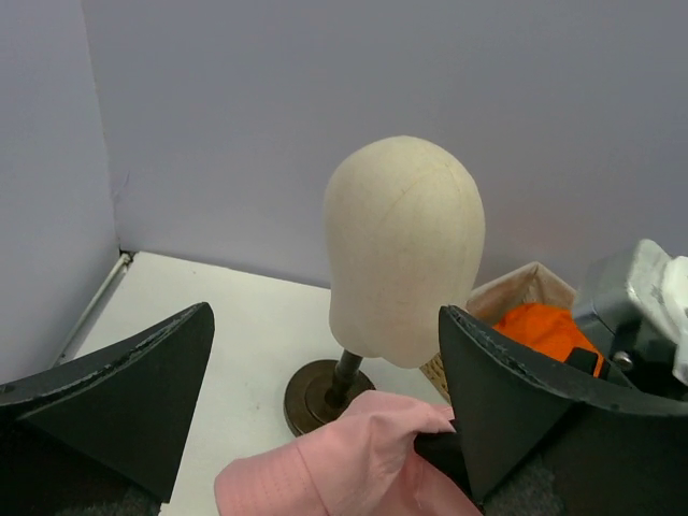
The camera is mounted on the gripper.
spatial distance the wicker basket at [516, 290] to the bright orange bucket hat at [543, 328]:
6.2 in.
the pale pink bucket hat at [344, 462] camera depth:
9.2 in.
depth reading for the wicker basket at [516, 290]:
31.6 in.
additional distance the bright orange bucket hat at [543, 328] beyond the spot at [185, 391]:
20.9 in.
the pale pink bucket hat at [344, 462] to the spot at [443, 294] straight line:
7.7 in.
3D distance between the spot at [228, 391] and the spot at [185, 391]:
22.5 in.
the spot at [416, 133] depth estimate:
25.7 in.
